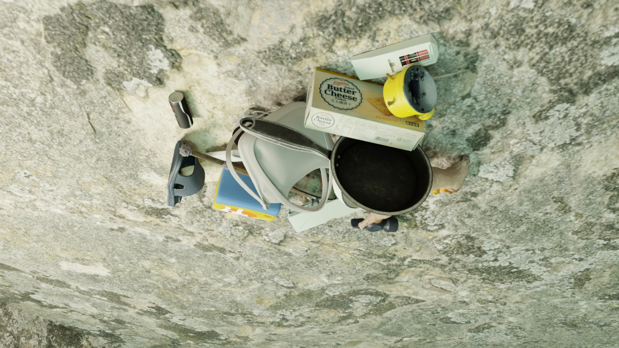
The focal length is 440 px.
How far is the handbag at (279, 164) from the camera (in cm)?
87.5
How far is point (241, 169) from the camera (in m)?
0.96
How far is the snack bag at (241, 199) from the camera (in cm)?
112.2
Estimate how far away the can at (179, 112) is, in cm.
90.2
